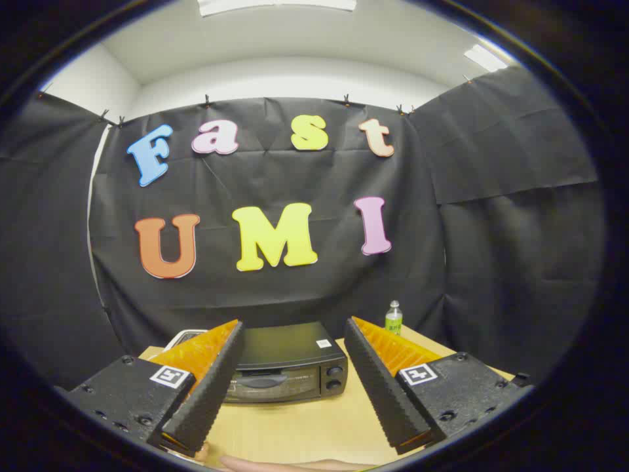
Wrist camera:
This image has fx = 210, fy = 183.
- Which one is less deep in the scene, the green label at pixel x=392, y=318 or the black toaster oven at pixel x=289, y=367?
- the black toaster oven
- What is the depth value of the spot at pixel x=167, y=158? Give it in millimeters. Don't use digits.
- eight hundred twelve millimetres
- Estimate depth: the spot at pixel x=318, y=213. Give it in millimeters. Don't use digits.
- nine hundred forty millimetres
- Tell me the distance from the viewpoint to the spot at pixel x=378, y=375. Give it in millimeters. Don't use digits.
- seventy-six millimetres
- Who's farther from the camera here, the spot at pixel x=393, y=320 or the spot at pixel x=211, y=98?
- the spot at pixel x=211, y=98
- Going by depth from the camera, is the spot at pixel x=130, y=343 the nearer one relative to the spot at pixel x=386, y=337? Write 1 for yes and 0 for no.
- 0
- distance the green label at pixel x=392, y=318 and the black toaster oven at pixel x=289, y=367
Give it in millimeters. Don't use digits.
- four hundred nine millimetres
